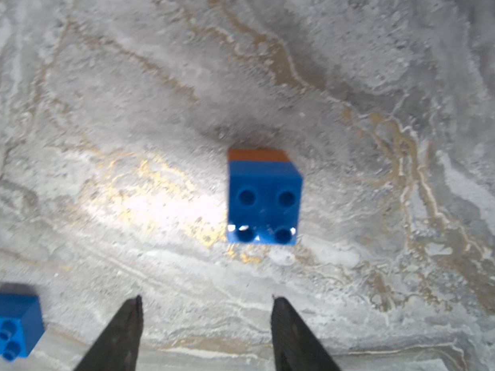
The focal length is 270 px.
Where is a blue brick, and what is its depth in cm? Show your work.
Location: (266, 184)
Opposite edges: (228, 201), (299, 203)
Size in the image = sqrt((299 - 228)^2 + (203 - 201)^2) = 71 px
True size ≈ 3.0 cm
Depth = focal length * true size / size in the image = 270 * 3.0 / 71 = 11.4 cm
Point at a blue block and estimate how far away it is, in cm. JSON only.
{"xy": [8, 329], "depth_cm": 17.2}
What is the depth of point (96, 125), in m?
0.152
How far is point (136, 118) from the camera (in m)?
0.150
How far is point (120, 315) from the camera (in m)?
0.083
